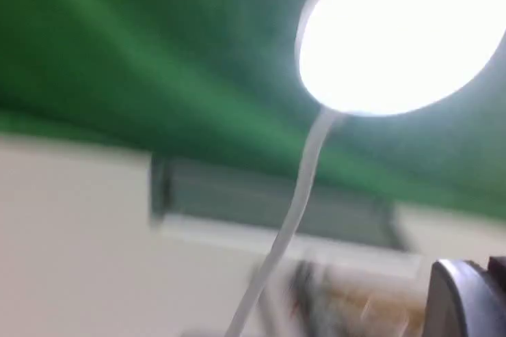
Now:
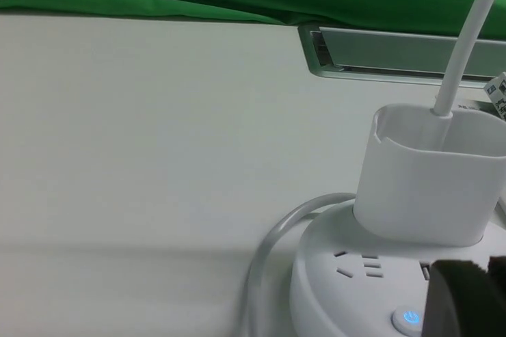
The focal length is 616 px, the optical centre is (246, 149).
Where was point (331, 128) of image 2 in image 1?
[156, 291]
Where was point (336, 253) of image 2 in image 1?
out of view
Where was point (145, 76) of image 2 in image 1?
out of view
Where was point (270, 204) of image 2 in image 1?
out of view
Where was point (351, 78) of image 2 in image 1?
[186, 231]
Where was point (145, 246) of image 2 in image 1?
out of view
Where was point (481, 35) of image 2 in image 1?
[312, 186]
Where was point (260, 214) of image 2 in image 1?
out of view
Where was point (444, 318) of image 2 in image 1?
on the gripper
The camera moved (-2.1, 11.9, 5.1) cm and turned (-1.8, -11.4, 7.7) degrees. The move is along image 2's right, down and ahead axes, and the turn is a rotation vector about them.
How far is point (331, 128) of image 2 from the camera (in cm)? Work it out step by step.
Same point in image 1: (156, 291)
Lens distortion: small
Without the rotation = (156, 291) rotated by (1.8, 11.4, -7.7) degrees = (297, 272)
Shift in y = 272 - 128 = 144 px
Pixels from centre = 272 - 149 = 123 px
Depth = (focal length * move down - pixels from centre * move ahead) / shift = (616 * 11.9 - 123 * 5.1) / 144 = (7330.4 - 627.3) / 144 = 6703.1 / 144 = 46.5 cm
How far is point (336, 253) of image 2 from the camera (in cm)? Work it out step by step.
Same point in image 1: out of view, so can't triangulate
Depth by eye ~ 30.5 cm
